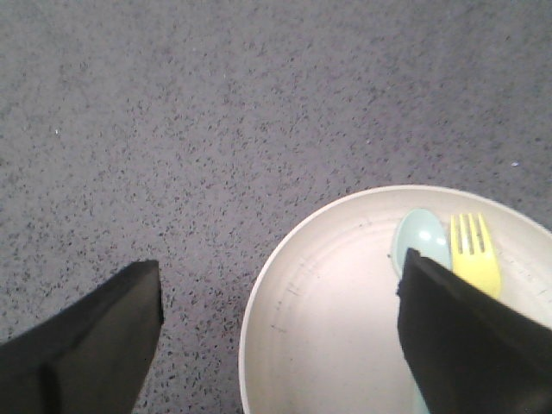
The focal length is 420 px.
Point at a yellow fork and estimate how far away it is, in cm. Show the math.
Pixel: (475, 255)
Opposite edges: (451, 258), (495, 254)
Size in the image = sqrt((495 - 451)^2 + (258 - 254)^2) = 44 px
Actual size: about 2.5 cm
Distance = focal length * actual size / size in the image = 420 * 2.5 / 44 = 23.9 cm
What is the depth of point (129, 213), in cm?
30.4
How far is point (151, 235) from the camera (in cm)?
29.3
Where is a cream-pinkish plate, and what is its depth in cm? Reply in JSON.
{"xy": [337, 319], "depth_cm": 25.4}
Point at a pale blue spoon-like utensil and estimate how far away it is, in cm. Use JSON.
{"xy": [421, 240], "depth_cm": 26.1}
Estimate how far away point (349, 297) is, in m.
0.260
